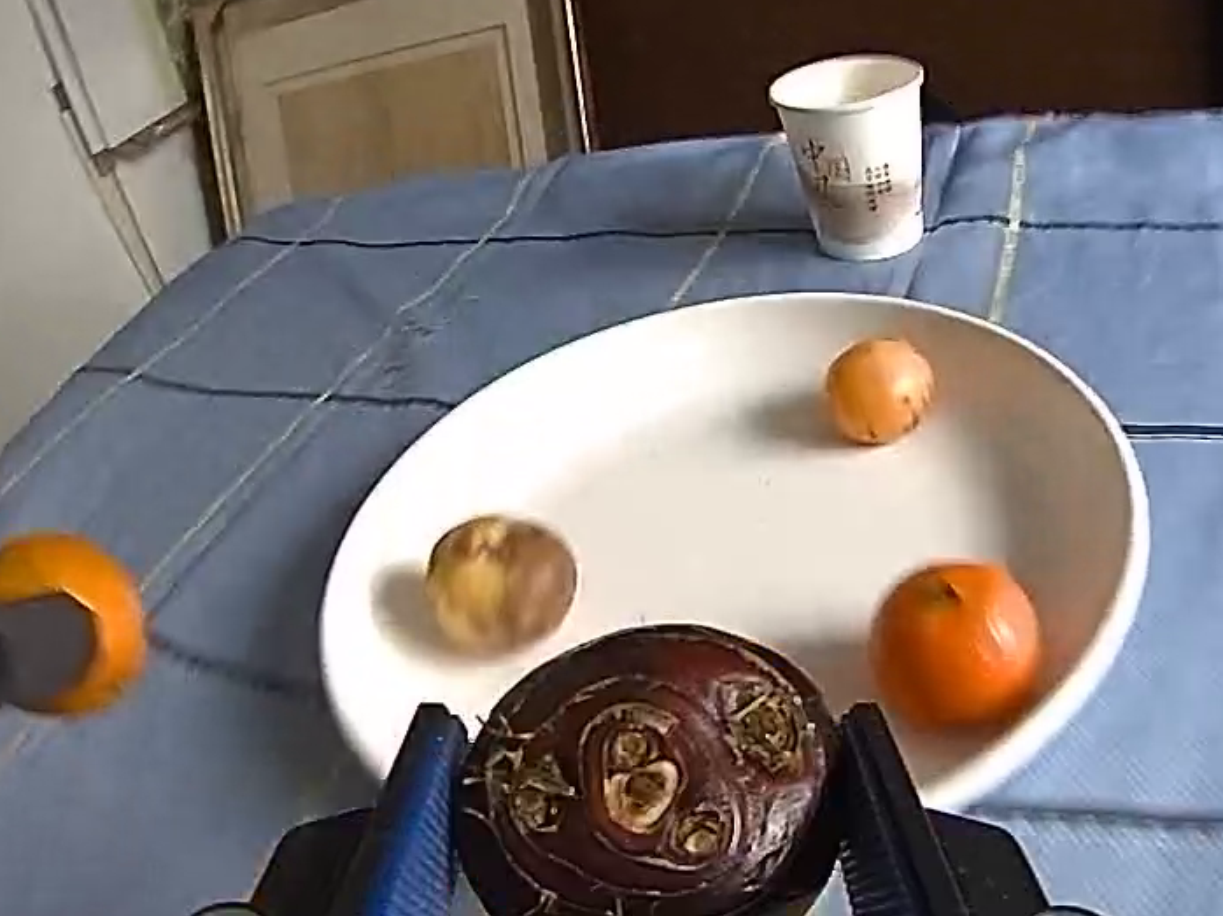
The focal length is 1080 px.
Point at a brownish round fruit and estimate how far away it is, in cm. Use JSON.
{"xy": [505, 582], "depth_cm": 32.0}
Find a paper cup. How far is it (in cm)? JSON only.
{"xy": [845, 107], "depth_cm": 45.9}
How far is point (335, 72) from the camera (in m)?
1.456
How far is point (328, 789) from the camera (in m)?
0.320
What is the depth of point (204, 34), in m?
1.507
